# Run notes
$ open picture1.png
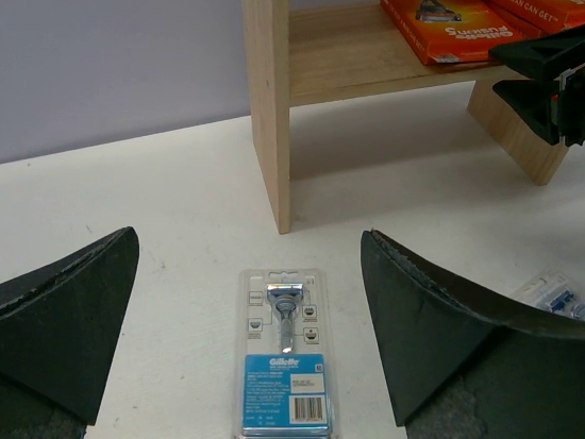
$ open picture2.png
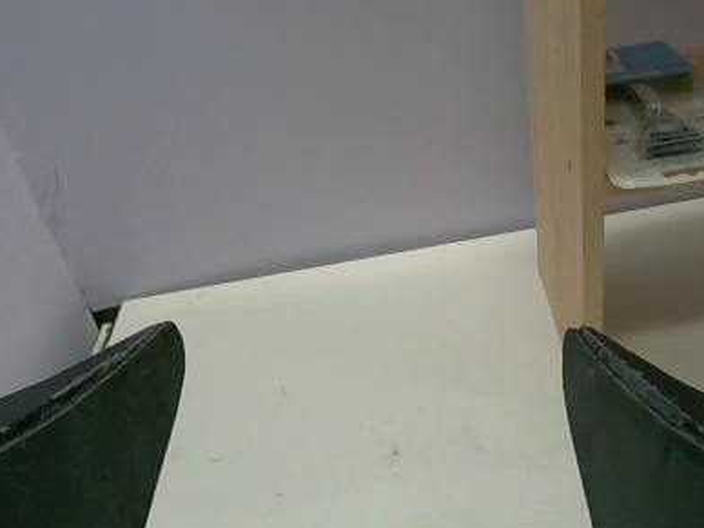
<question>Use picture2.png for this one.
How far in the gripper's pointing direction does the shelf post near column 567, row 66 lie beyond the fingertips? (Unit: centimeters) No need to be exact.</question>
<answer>Around 30 cm forward.</answer>
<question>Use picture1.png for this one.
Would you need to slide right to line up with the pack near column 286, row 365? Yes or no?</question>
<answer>Yes</answer>
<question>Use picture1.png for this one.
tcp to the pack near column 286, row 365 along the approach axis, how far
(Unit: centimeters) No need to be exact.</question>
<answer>5 cm ahead.</answer>
